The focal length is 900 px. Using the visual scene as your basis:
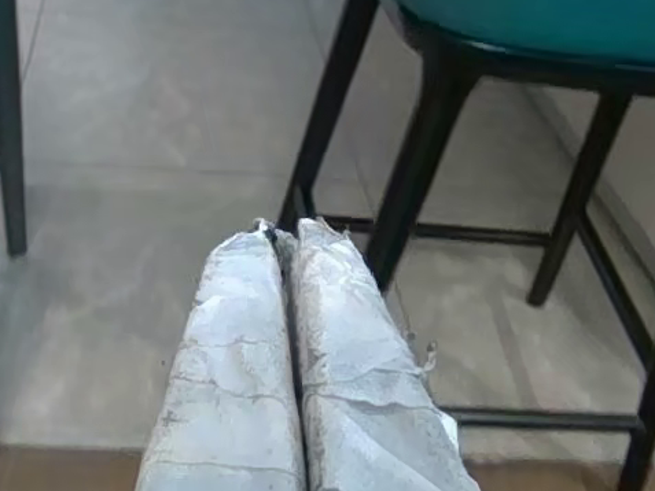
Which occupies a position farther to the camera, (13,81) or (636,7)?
(13,81)

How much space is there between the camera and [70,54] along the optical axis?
5.792ft

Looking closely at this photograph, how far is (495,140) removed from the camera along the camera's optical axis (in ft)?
5.692

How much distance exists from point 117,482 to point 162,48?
110.5 cm

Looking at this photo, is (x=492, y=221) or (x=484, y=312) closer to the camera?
(x=484, y=312)

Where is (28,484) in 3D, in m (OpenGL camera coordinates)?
(-0.331, -0.265, -0.937)

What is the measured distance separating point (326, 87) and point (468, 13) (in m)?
0.399

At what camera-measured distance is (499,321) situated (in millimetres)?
1316

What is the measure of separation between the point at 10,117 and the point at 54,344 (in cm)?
29.6

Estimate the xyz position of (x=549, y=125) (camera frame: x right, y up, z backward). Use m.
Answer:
(0.417, 0.227, -1.812)

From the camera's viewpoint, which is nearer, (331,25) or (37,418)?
(37,418)

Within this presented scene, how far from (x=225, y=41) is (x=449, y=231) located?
86.1 centimetres

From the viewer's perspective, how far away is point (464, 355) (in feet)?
4.082

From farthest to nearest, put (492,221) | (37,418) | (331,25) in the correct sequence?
1. (331,25)
2. (492,221)
3. (37,418)

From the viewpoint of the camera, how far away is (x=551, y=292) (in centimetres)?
139.2

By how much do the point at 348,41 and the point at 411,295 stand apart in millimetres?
438

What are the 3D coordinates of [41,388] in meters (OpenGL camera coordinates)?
(-0.351, -0.176, -1.052)

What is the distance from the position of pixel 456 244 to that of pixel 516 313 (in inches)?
6.39

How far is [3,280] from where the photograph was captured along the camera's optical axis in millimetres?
1193

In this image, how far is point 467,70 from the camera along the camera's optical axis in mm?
720

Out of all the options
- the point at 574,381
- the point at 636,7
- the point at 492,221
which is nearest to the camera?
the point at 636,7

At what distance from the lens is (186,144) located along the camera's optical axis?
61.54 inches

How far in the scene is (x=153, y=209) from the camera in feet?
4.557
